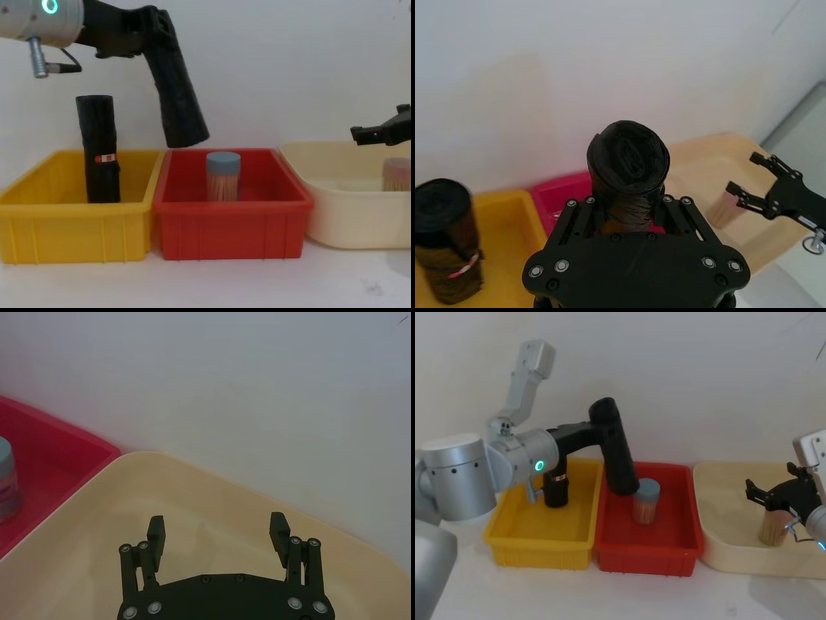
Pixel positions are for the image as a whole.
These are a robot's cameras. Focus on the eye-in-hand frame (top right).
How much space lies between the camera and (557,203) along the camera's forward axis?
0.374 meters

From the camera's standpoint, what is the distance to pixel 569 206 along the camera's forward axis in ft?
0.508

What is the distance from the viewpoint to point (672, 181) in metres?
0.542

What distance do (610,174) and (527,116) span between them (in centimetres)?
15.9

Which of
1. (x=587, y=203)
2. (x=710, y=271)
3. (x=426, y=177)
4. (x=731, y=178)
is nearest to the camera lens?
(x=710, y=271)

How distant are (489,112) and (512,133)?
1.45 inches

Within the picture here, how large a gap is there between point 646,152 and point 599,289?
81 millimetres

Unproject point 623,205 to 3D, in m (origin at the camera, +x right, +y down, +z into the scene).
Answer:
(0.002, 0.030, 0.150)

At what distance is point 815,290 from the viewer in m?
0.495

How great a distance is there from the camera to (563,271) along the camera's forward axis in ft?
0.329

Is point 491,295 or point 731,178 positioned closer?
point 491,295

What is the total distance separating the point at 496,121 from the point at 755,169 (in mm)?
625

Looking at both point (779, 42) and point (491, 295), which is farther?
point (779, 42)

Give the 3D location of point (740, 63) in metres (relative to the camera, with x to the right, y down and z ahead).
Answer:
(0.197, -0.150, 0.410)

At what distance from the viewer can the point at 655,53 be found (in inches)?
11.56

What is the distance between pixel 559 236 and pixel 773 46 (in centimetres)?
47.1

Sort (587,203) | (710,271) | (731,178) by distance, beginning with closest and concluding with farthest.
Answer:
(710,271), (587,203), (731,178)

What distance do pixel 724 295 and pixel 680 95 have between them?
33.0 cm

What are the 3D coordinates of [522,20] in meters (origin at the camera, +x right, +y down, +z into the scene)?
(-0.076, -0.106, 0.196)

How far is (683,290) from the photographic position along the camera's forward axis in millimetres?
92

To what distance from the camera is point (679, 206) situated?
153 millimetres

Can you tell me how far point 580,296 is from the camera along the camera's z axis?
9.1 centimetres

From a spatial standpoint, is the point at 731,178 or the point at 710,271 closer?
the point at 710,271
